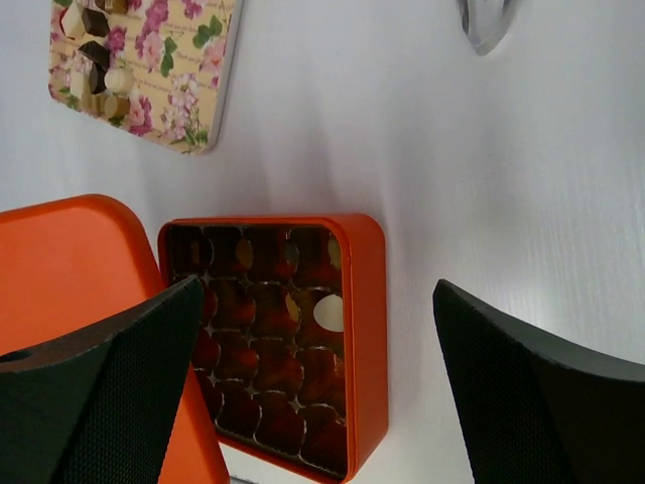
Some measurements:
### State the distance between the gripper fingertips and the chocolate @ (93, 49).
approx. 42.3 centimetres

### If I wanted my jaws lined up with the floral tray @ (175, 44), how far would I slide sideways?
13.9 centimetres to the left

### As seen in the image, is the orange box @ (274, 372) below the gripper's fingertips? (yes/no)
yes

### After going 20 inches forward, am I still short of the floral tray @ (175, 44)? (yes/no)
no

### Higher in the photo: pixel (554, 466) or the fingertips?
the fingertips

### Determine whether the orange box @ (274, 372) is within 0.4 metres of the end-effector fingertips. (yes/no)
yes

